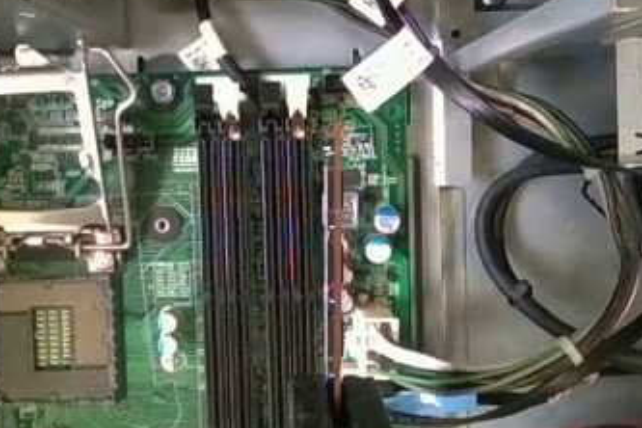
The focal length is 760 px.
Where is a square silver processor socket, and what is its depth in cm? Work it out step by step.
Location: (51, 340)
Edges: (53, 280), (53, 400)
Size in pixels = 400 − 280 = 120 px
True size ≈ 4.0 cm
Depth = focal length × true size ÷ size in pixels = 760 × 4.0 ÷ 120 = 25.3 cm
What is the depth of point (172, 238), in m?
0.250
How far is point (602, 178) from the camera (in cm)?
21.0
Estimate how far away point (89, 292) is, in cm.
25.0
